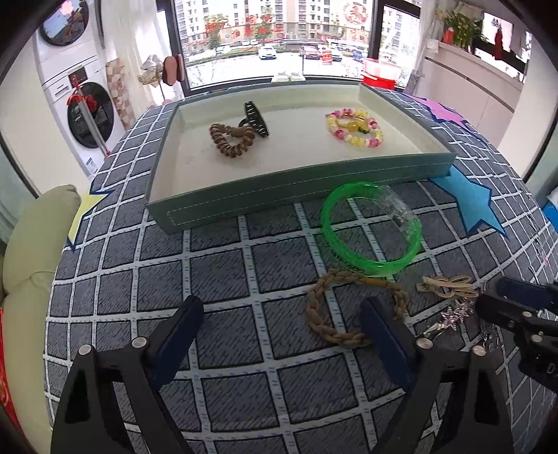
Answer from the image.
The surface at [161, 120] vs the surface at [336, 145]: is the first one farther from the camera? Reply YES or NO.
YES.

What's the distance to the surface at [280, 115] from the camera position (inches)? No need to be exact. Reply in plain English.
Maybe 10 inches.

What's the distance to the surface at [280, 320] from the camera position (inches)? No need to be exact. Reply in plain English.
4 inches.

In this photo, does the surface at [185, 147] lie less than 5 inches from the point the shot was taken from? Reply YES or NO.
NO.

